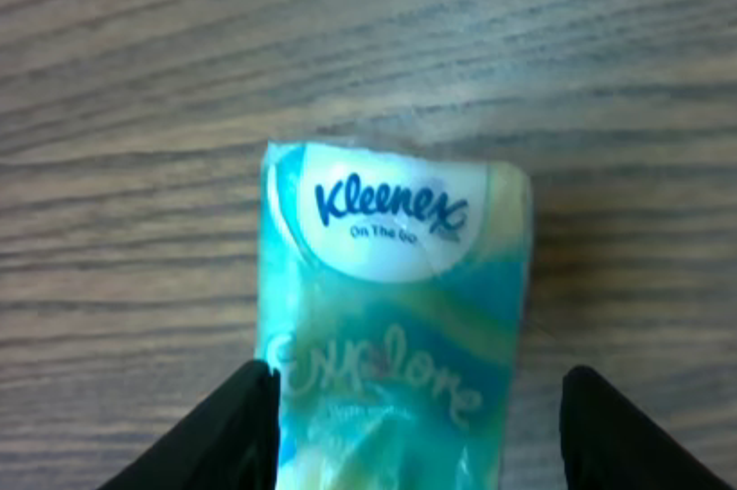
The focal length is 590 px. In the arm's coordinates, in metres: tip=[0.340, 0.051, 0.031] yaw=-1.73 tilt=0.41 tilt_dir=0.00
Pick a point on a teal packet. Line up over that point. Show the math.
Teal packet: pixel (394, 230)
Going straight down, the gripper lands at: (434, 392)
Gap right in the picture ≈ -0.007 m
Gap up in the picture ≈ 0.026 m
Picture right, in the arm's axes = (cos(yaw), sin(yaw)) = (cos(-1.73), sin(-1.73)) = (-0.159, -0.987)
Picture up, in the arm's axes = (-sin(yaw), cos(yaw)) = (0.987, -0.159)
Move = gap right × picture right + gap up × picture up = -0.007 × (-0.159, -0.987) + 0.026 × (0.987, -0.159) = (0.027, 0.003) m
New position = tip + move = (0.340, 0.051) + (0.027, 0.003) = (0.367, 0.054) m
Length of the move = √(0.027² + 0.003²) = 0.027 m
Already lined up (within 0.02 m)? 0.027 ≥ 0.02, so no
